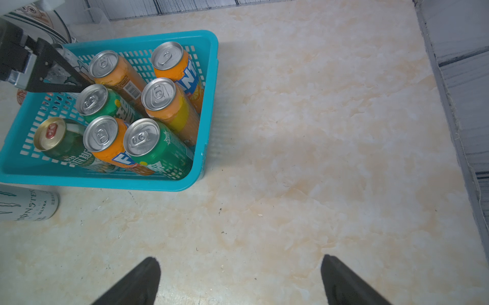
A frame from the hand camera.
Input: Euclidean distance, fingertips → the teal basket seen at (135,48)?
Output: around 403 mm
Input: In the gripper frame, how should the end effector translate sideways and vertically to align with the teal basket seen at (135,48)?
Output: 208 mm left / 123 mm up
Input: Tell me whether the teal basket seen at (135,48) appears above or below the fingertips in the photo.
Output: above
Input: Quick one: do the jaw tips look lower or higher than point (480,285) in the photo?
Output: higher
